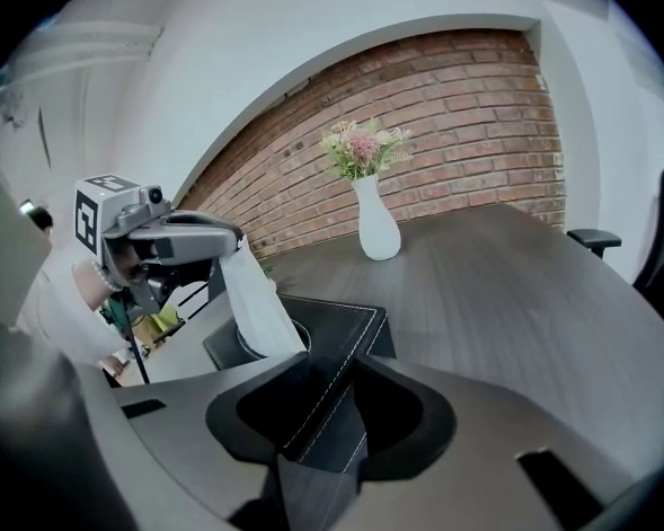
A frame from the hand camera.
Give an estimate of the distance between pixel <316, 133> and pixel <228, 213>. [centimeters] Number only. 74.8
Who's farther from the camera here, pixel <228, 213> or pixel <273, 121>? pixel <228, 213>
Is pixel <332, 247> less than 200 cm out from the lens? Yes.
Which one is closer up, pixel <382, 196> or pixel <342, 142>? pixel <342, 142>
Which is at less depth: pixel <316, 133> or pixel <191, 295>? pixel <316, 133>
